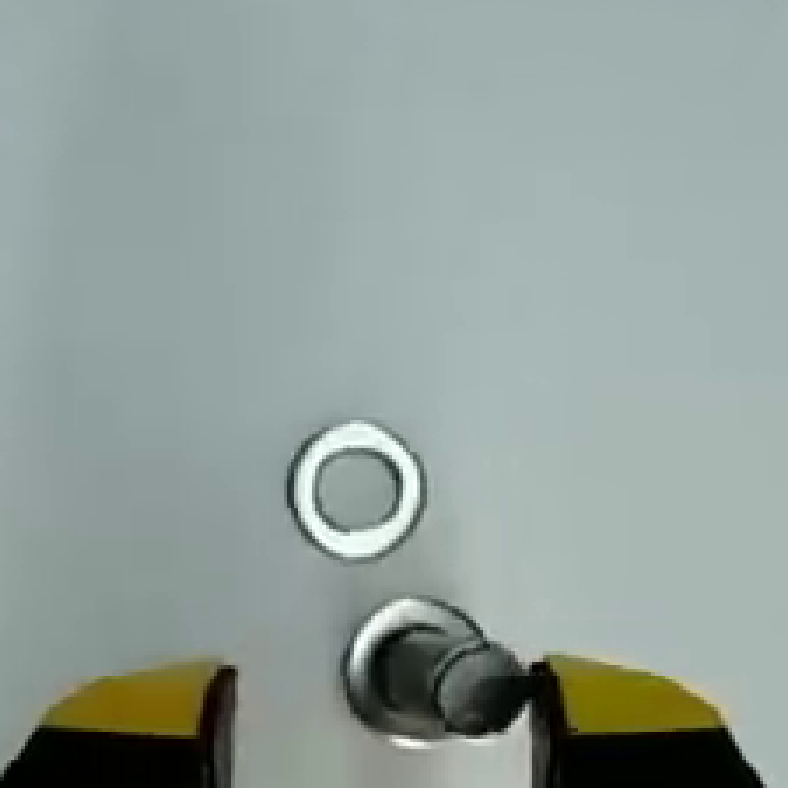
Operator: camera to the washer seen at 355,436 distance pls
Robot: 7.8in.
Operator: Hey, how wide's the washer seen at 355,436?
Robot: 1.4in.
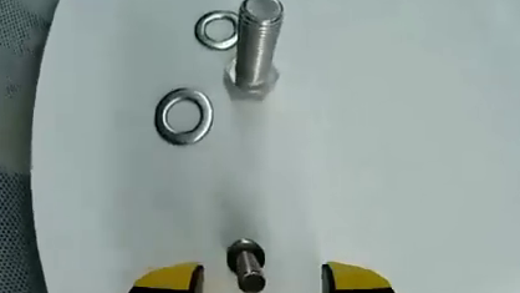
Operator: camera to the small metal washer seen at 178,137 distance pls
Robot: 6.0in.
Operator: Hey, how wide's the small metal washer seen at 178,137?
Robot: 1.4in.
